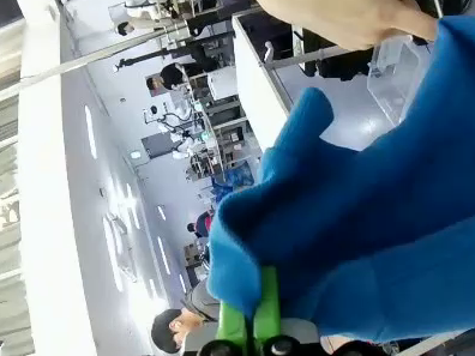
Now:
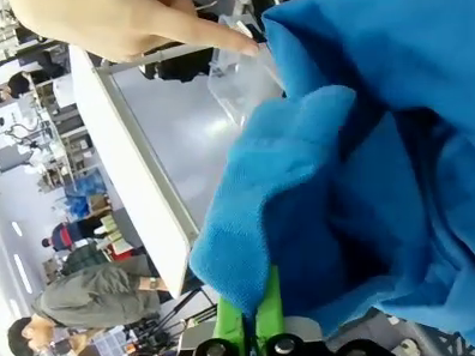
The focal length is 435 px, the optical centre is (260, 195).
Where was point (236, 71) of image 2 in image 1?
[394, 72]
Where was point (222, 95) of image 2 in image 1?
[380, 95]
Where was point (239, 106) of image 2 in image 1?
[396, 106]
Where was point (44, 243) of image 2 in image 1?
[189, 228]
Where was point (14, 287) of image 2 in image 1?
[155, 267]
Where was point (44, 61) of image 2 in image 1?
[198, 55]
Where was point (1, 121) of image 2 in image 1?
[154, 109]
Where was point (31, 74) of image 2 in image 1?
[184, 67]
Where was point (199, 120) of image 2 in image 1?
[353, 119]
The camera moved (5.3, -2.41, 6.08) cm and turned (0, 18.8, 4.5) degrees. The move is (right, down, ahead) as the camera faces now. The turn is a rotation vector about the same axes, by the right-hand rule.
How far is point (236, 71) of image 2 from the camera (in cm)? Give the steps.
Same point in image 1: (394, 72)
Lens distortion: too large to triangulate
Estimated depth: about 236.3 cm
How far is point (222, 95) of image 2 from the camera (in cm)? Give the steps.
Same point in image 1: (380, 95)
Lens distortion: too large to triangulate
Estimated depth: about 234.6 cm
